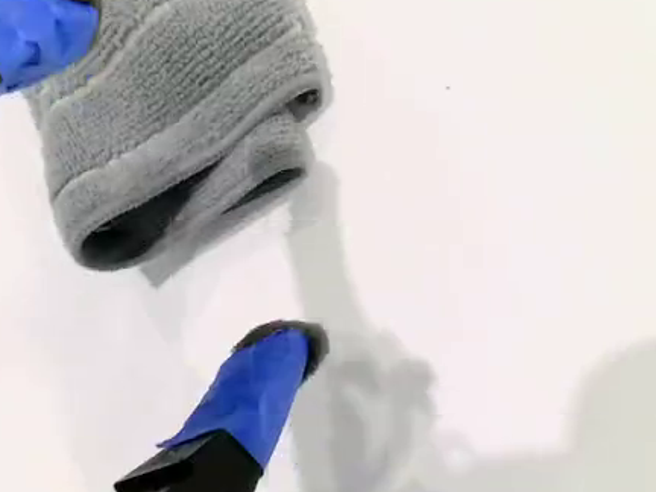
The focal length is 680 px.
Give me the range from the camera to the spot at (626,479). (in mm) 161 millimeters
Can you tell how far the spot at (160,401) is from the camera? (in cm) 21 centimeters
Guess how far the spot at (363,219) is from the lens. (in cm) 18 centimeters
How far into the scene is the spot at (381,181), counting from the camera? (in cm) 18 centimeters
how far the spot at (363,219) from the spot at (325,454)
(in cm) 7 centimeters
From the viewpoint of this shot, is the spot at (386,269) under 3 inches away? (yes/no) no
